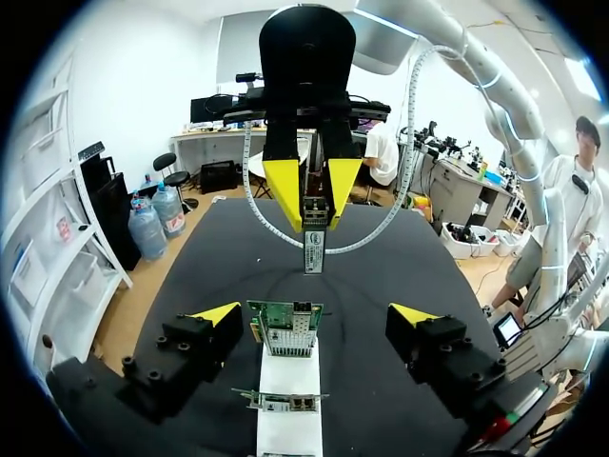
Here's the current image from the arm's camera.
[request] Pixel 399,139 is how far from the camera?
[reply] 2.16 m
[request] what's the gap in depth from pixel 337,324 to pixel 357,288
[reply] 0.06 m
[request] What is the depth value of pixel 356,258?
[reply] 0.43 m
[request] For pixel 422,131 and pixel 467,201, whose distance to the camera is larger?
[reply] Pixel 422,131
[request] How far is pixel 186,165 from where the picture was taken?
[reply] 2.43 m
